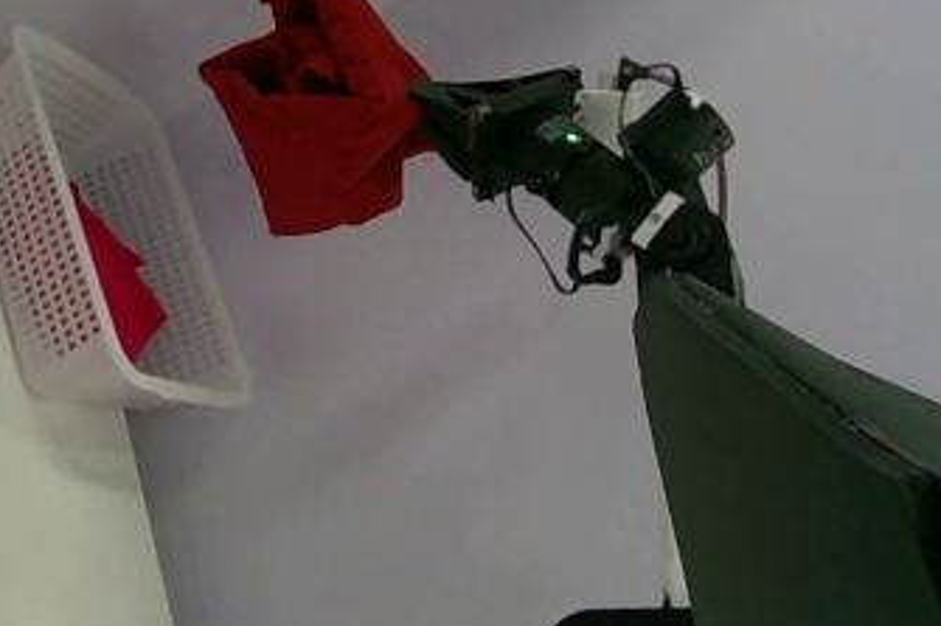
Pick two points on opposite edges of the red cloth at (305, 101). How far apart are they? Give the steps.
Actual size: about 14.3 cm
Opposite edges: (236, 133), (408, 55)
Size in the image = sqrt((408 - 236)^2 + (133 - 55)^2) = 189 px
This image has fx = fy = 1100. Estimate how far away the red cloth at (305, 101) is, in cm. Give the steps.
Depth = focal length * actual size / size in the image = 1100 * 14.3 / 189 = 83.2 cm
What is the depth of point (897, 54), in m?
0.996
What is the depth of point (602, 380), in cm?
95.7
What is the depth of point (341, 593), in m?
0.957
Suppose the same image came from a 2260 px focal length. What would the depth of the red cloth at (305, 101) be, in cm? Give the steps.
Depth = focal length * actual size / size in the image = 2260 * 14.3 / 189 = 171.0 cm
